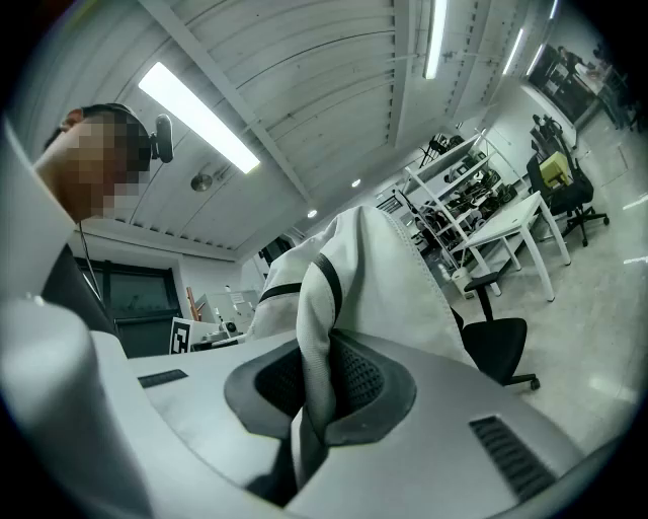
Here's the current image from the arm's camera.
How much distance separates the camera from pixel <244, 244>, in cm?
About 290.6 cm
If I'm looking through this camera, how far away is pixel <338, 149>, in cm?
About 218.8 cm
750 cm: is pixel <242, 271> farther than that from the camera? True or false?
False
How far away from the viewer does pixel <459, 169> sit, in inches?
About 72.3 in
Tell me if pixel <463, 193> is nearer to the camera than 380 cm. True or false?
True
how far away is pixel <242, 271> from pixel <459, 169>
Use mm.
About 4483 mm
